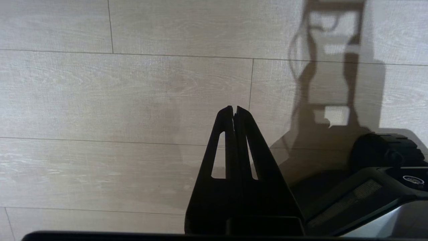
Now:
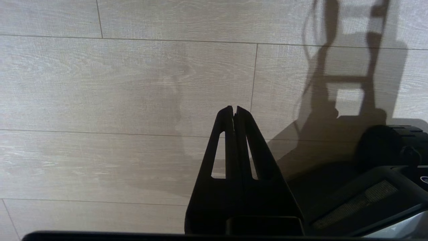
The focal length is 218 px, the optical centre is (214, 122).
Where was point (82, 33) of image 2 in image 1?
[95, 49]
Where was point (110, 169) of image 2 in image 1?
[113, 177]
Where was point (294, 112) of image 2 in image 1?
[289, 121]
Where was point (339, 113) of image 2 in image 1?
[331, 123]
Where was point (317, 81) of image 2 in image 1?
[309, 93]
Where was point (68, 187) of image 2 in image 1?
[70, 195]
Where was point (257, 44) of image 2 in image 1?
[253, 59]
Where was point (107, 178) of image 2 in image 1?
[109, 186]
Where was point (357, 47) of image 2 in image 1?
[344, 62]
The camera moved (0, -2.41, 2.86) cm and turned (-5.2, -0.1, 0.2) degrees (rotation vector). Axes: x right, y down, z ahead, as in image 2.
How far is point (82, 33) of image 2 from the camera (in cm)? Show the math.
In image 1: (95, 49)
Lens distortion: small
With the camera's turn undone = (95, 49) rotated by (5.2, 0.1, -0.2) degrees = (91, 27)
Disparity in x = 91 - 82 = 9 px, too small to triangulate
Depth: about 39.6 cm
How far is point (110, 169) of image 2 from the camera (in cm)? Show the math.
In image 1: (113, 177)
Lens distortion: small
With the camera's turn undone = (113, 177) rotated by (5.2, 0.1, -0.2) degrees = (115, 157)
Disparity in y = 157 - 169 = -12 px
Pixels from centre = 157 - 122 = 35 px
Depth = (focal length * move down - pixels from centre * move ahead) / disparity = (218 * (-2.41) - 35 * 2.86) / (-12) = (-525.38 - 100.1) / (-12) = -625.48 / (-12) = 52.1 cm
